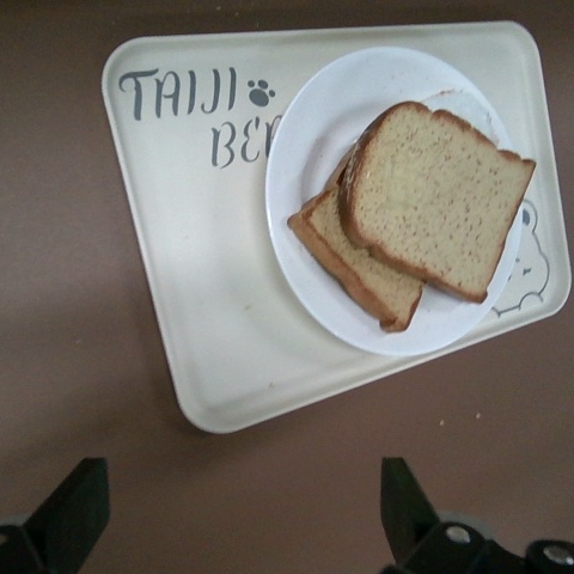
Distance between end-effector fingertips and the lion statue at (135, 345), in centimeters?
lion statue not found
Is a cream bear-print tray in the frame? Write 1 for yes and 0 for no.
1
Along the approach vector, what's the offset from the TCP to the white plate at (307, 156), in centimeters?
around 17.8 cm
